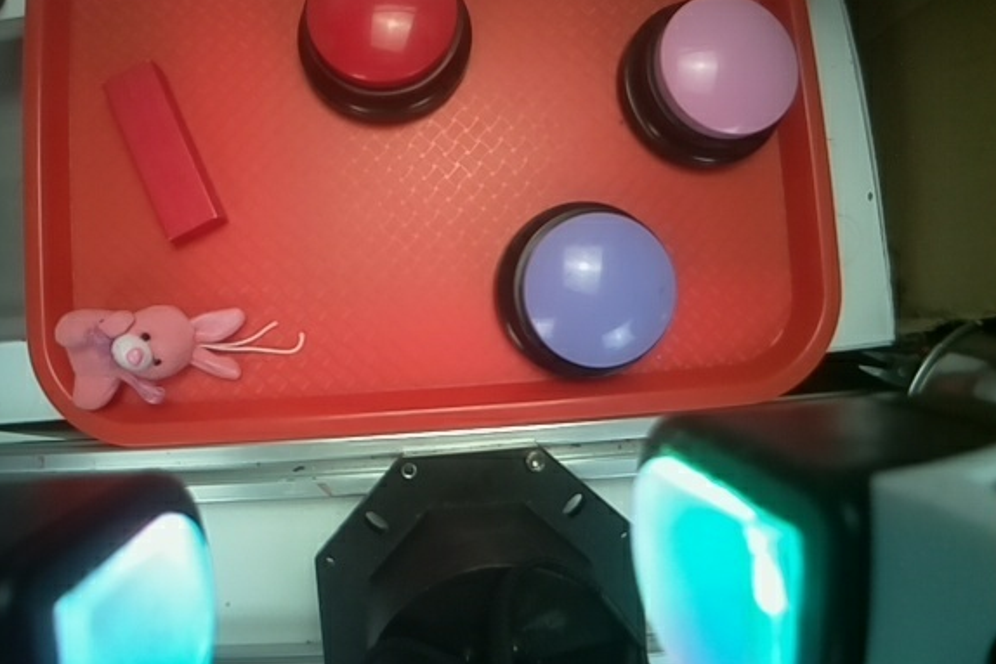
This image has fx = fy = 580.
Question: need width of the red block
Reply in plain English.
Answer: 3.0cm wide.

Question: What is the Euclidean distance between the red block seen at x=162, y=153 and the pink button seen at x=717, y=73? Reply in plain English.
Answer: Looks like 27.3cm.

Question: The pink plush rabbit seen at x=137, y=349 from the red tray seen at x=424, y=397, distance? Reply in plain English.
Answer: About 13.4cm apart.

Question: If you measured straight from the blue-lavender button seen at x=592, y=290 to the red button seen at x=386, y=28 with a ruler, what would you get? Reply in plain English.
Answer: Roughly 15.3cm in a straight line.

